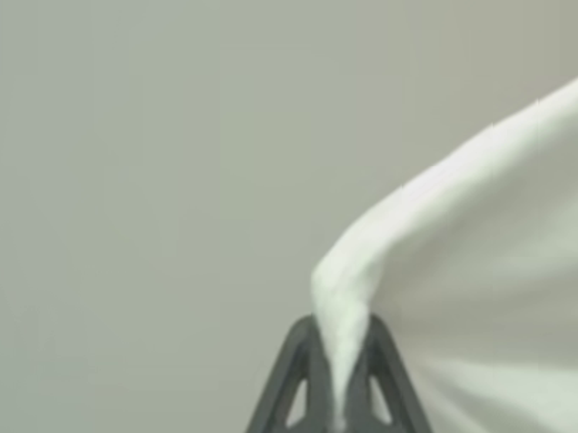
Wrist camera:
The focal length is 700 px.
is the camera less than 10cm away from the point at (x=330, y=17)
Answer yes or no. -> No
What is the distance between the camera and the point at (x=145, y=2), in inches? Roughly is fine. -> 10in
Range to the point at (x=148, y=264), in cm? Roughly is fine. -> 27cm
